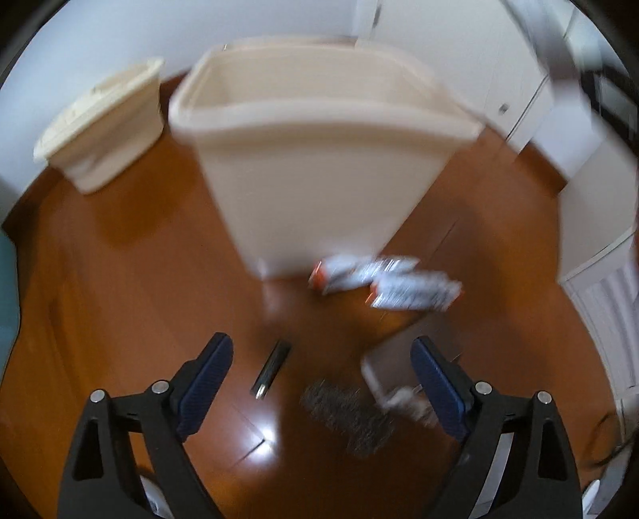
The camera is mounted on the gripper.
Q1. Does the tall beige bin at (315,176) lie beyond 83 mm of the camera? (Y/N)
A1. Y

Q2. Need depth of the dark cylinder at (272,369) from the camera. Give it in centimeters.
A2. Looks like 24.4 cm.

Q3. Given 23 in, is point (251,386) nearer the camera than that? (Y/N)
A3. Y

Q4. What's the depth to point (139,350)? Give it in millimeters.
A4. I'd say 224 mm.

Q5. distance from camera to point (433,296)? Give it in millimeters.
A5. It's roughly 296 mm from the lens.

